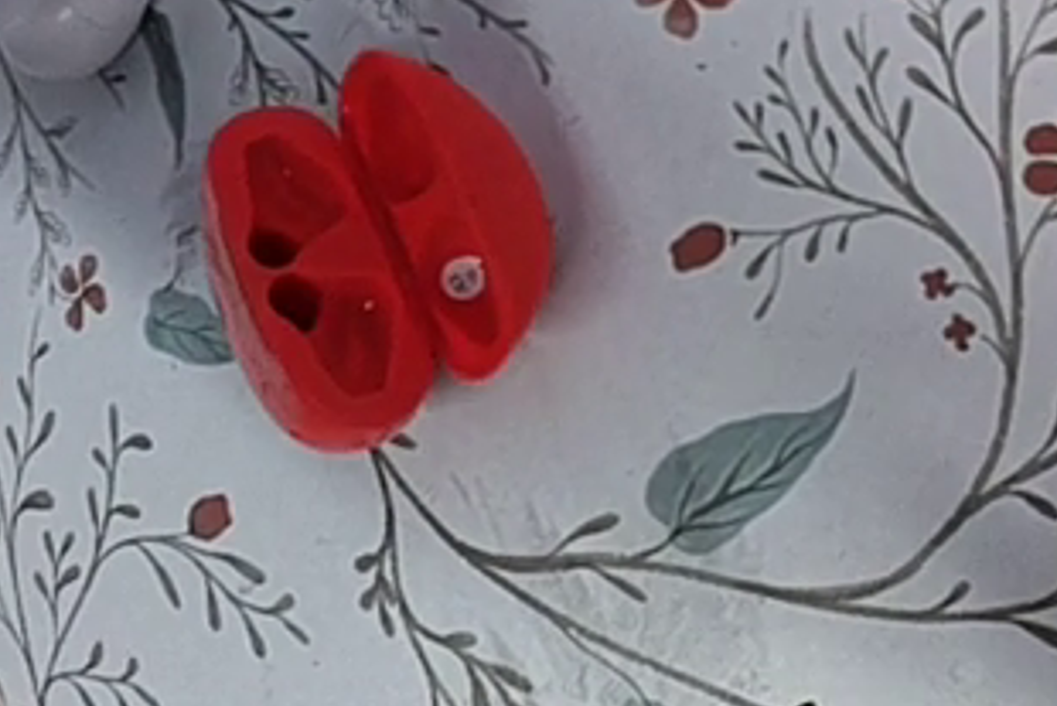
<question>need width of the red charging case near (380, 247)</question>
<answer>About 4.6 centimetres</answer>
